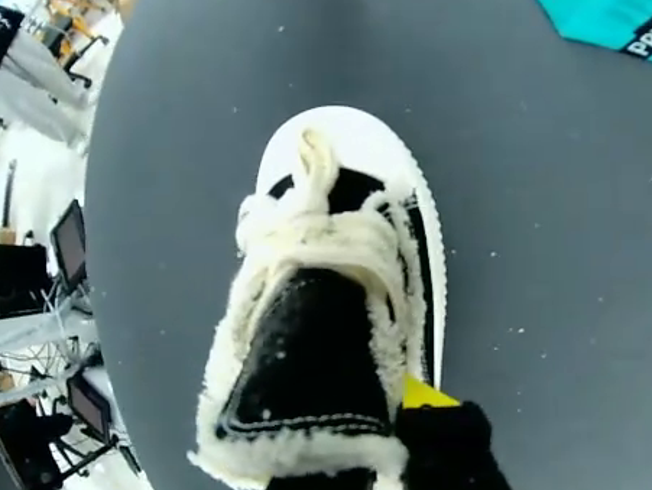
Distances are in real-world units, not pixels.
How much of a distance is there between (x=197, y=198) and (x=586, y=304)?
0.956 feet

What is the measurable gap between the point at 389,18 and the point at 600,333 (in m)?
0.300

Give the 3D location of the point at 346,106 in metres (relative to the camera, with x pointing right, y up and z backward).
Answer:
(0.010, 0.094, -0.191)

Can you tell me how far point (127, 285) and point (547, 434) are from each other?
1.168ft

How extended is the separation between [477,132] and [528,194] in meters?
0.055

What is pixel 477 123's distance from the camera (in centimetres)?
17.5

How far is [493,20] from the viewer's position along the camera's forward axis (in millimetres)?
177

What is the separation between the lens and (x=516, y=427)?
0.156 m

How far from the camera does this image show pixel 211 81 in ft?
0.700

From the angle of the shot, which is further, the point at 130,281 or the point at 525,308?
the point at 130,281

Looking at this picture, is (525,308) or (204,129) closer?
(525,308)

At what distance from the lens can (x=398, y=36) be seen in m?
0.189

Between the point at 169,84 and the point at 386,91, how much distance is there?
194 mm

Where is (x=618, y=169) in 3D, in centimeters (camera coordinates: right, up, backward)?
(22.7, 6.6, -15.2)

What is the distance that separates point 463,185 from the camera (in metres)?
0.175

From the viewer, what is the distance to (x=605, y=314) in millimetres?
149

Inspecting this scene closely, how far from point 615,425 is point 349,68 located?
375 mm

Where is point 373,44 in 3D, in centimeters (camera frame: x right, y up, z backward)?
(2.8, 15.3, -19.2)

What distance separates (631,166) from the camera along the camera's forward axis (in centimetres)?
14.9

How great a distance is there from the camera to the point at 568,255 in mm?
158

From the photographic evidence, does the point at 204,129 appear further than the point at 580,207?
Yes
